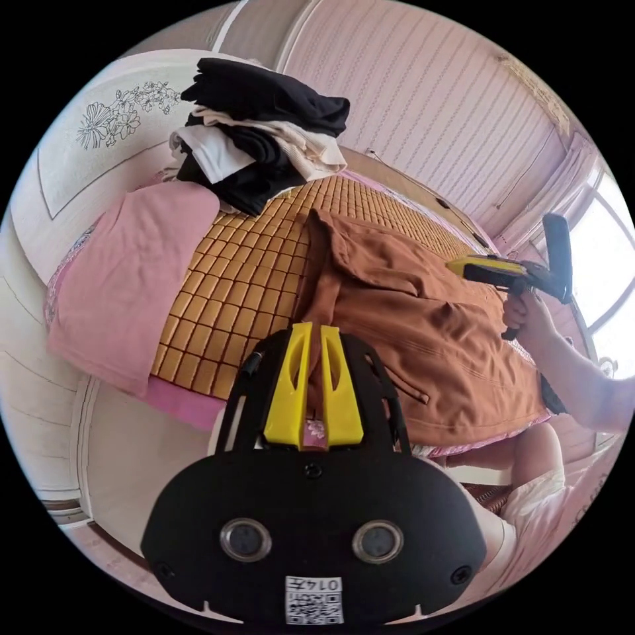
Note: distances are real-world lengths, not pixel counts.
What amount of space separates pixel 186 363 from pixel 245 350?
76 mm

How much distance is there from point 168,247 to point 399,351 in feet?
1.210

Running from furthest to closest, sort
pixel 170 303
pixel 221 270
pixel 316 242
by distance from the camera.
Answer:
pixel 316 242
pixel 221 270
pixel 170 303

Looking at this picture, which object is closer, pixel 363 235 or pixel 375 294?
pixel 375 294

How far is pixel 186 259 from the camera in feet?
0.707

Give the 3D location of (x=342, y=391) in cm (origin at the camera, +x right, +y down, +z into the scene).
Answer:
(1.0, 2.9, 7.7)

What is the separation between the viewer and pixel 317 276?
29.6cm

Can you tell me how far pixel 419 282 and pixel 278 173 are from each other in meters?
0.336

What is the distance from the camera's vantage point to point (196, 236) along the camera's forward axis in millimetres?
230

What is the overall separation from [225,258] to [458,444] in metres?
0.504

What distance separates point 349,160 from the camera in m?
0.918

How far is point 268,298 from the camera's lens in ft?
0.850

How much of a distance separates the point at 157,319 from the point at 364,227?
1.543 ft

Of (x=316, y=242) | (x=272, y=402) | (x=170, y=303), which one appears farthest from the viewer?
(x=316, y=242)

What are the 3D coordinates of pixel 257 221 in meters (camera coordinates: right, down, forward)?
(-0.129, -0.210, 0.338)

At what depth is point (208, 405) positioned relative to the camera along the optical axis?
0.181m

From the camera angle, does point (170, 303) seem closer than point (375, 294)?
Yes

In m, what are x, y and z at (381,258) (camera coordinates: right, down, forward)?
(0.133, -0.143, 0.381)

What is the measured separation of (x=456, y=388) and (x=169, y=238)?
50.6 cm

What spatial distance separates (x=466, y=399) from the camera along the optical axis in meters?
0.254

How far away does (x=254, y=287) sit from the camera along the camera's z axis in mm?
261

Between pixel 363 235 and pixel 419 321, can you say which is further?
pixel 363 235

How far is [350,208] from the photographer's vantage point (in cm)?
48.6
